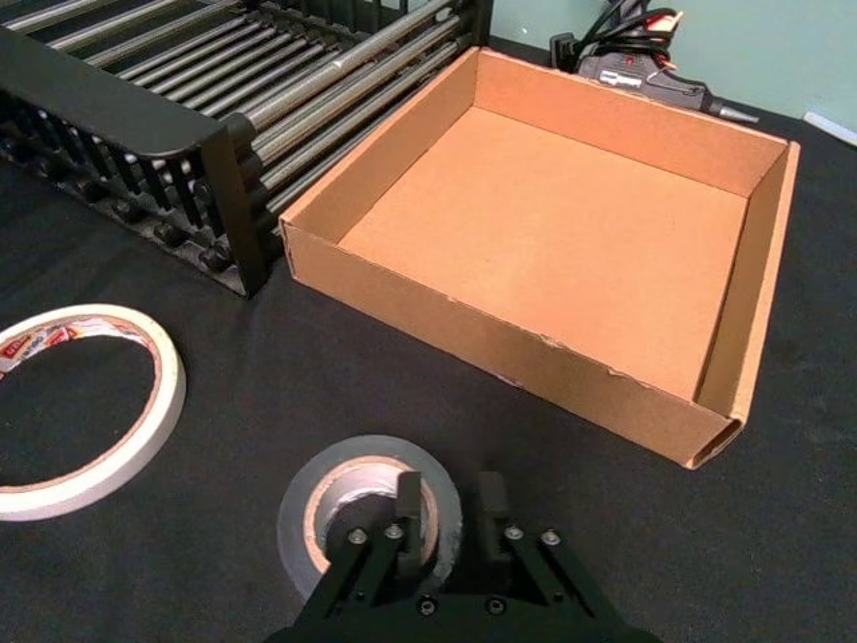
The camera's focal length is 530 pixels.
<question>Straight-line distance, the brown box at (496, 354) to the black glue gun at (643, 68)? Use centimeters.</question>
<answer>25.4 cm.</answer>
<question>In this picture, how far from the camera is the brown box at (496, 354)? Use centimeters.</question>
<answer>22.2 cm.</answer>
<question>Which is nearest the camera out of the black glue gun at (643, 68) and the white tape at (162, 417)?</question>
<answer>The white tape.</answer>
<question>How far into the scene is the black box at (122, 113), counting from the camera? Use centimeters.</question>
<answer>19.4 cm.</answer>
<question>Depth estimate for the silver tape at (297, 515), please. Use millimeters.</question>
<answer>179 mm.</answer>
